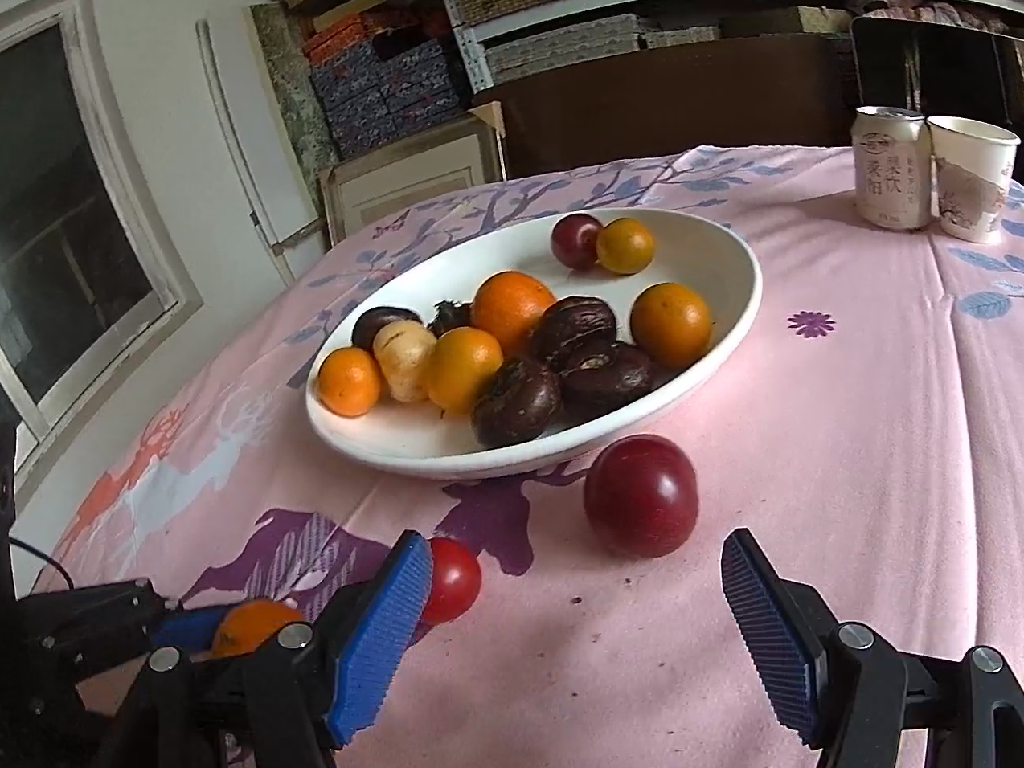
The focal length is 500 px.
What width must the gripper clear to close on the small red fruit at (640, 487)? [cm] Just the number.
3.6

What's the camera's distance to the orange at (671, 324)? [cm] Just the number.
20.3

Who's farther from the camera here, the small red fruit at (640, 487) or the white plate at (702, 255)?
white plate

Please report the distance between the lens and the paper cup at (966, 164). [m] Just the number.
0.225

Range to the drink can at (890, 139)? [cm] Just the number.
25.6

